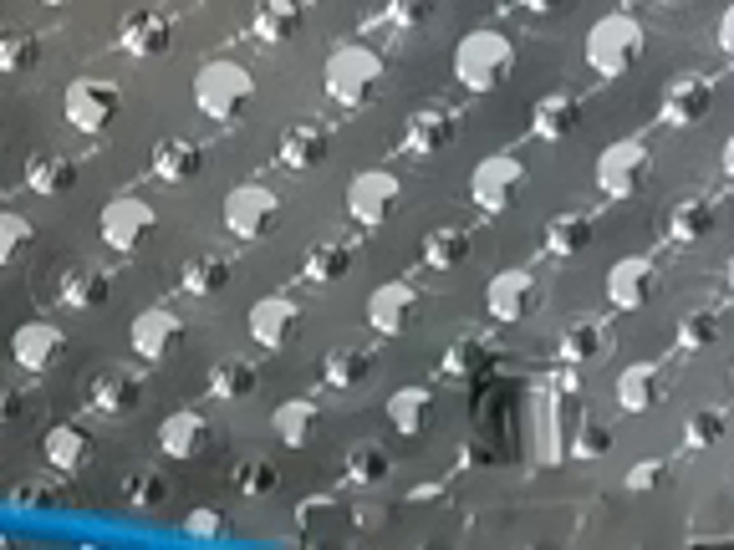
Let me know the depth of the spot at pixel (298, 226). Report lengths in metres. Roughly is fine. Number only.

0.25

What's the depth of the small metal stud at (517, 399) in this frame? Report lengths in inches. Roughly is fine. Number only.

10

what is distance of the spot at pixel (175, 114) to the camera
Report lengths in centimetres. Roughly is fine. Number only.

24

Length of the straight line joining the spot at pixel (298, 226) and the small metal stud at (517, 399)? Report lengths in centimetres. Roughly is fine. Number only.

4

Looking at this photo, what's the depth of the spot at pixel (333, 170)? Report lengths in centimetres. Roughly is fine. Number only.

24

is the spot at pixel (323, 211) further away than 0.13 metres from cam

yep

